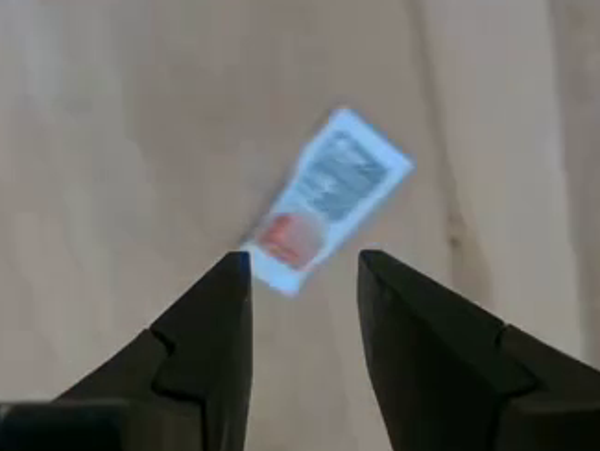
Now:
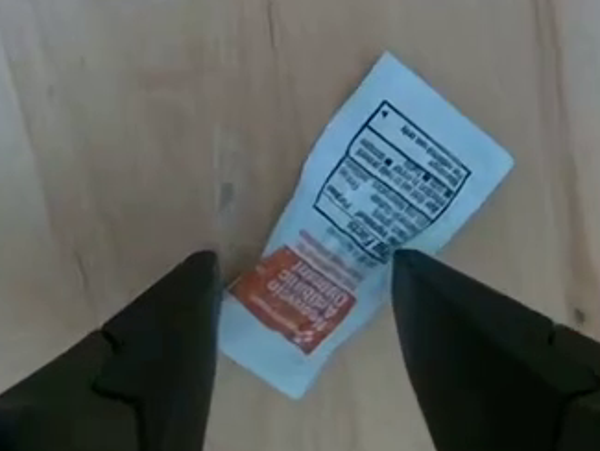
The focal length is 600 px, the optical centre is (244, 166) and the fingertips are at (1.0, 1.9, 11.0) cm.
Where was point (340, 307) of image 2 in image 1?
[315, 245]
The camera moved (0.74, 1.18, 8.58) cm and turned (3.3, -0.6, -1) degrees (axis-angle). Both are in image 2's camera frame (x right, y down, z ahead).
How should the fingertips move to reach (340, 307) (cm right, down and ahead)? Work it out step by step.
Same point in image 1: (315, 245)
Lens distortion: small
Without the rotation = (315, 245) rotated by (-3.3, 0.6, 1) degrees = (320, 282)
Disparity in y = 282 - 307 = -25 px
Pixels from centre = 282 - 166 = 116 px
Depth = (focal length * move down - pixels from centre * move ahead) / disparity = (600 * 1.18 - 116 * 8.58) / (-25) = (708 - 995.28) / (-25) = -287.28 / (-25) = 11.5 cm
Right of the camera = (x - centre x) * depth / focal length = (340 - 244) * 11.5 / 600 = 1.8 cm
Down from the camera = (y - centre y) * depth / focal length = (307 - 166) * 11.5 / 600 = 2.7 cm
Offset = (right, down, depth) - fingertips = (1.8, 2.7, 11.5) - (1.0, 1.9, 11.0) = (0.8, 0.8, 0.5) cm
If I closed now, would that point be between the fingertips? yes
